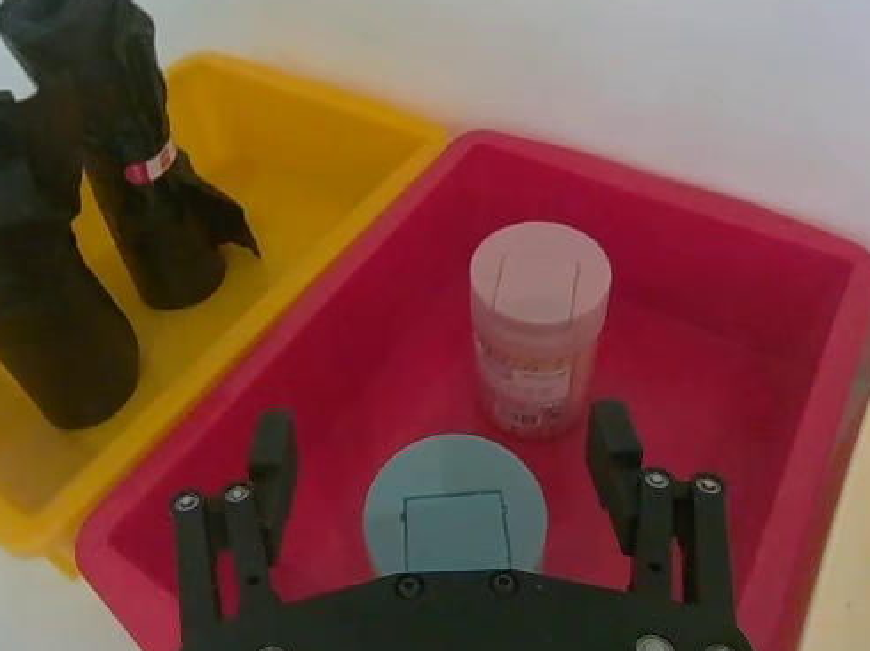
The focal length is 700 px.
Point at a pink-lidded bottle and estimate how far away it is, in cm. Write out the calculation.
Pixel: (538, 274)
Endpoints: (474, 329), (599, 329)
Size in pixels = 599 - 474 = 125 px
True size ≈ 4.3 cm
Distance = focal length * true size / size in pixels = 700 * 4.3 / 125 = 24.1 cm
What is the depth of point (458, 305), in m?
0.343
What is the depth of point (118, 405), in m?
0.319
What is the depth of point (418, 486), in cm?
19.1
